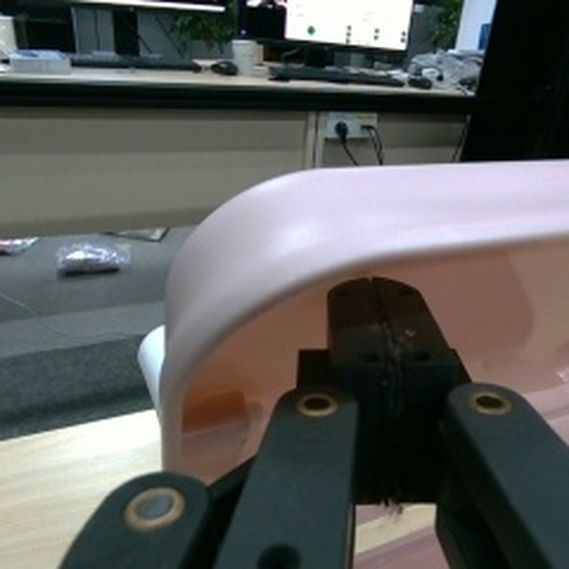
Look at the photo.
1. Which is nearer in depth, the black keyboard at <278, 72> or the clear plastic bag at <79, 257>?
It's the black keyboard.
